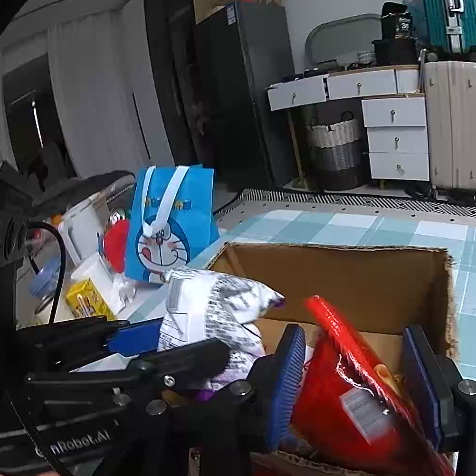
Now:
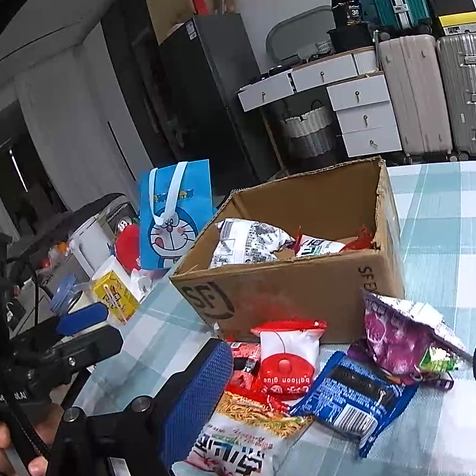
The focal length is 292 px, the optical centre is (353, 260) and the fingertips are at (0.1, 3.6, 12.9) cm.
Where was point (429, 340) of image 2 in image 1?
out of view
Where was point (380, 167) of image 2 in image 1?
[447, 274]
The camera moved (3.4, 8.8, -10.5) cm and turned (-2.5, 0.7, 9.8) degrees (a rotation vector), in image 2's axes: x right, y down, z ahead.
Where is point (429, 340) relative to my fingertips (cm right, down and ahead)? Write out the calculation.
In image 1: out of view, so can't triangulate
Depth by eye ≈ 19.5 cm
Right of the camera ≈ 5.3 cm
Down from the camera ≈ 5.6 cm
From the fingertips = (right, down, depth) − fingertips = (5.3, 5.6, 19.5) − (0.1, 3.6, 12.9) = (5.2, 2.0, 6.6) cm
If I closed now, would that point be between the fingertips? no
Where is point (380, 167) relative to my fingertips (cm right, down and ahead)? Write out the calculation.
In image 1: (447, 274)
Lens distortion: small
Corrected for the turn = (447, 274) rotated by (2.5, -0.7, -9.8) degrees = (443, 245)
Parallax in y = 245 − 167 = 78 px
Pixels from centre = 245 − 260 = -15 px
Depth = (focal length × move down − pixels from centre × move ahead) ÷ parallax = (292 × 8.8 − (-15) × (-10.5)) ÷ 78 = (2569.6 − 157.5) ÷ 78 = 2412.1 ÷ 78 = 30.9 cm
Right of the camera ≈ 3.0 cm
Down from the camera ≈ -10.2 cm
From the fingertips = (right, down, depth) − fingertips = (3.0, -10.2, 30.9) − (0.1, 3.6, 12.9) = (2.9, -13.8, 18.0) cm
If I closed now, would that point be between the fingertips? no
